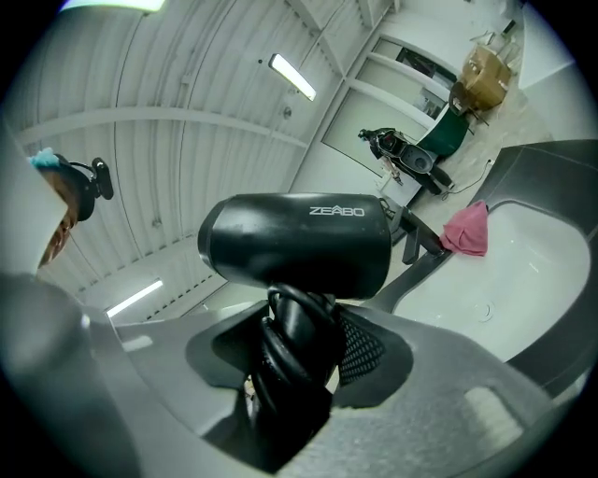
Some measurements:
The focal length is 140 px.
line length the spot at (342, 127) to the handle near (298, 329) (m) = 3.9
distance camera to the spot at (306, 130) (m) = 2.9
the spot at (367, 164) ↔ the spot at (173, 275) distance (m) = 4.8
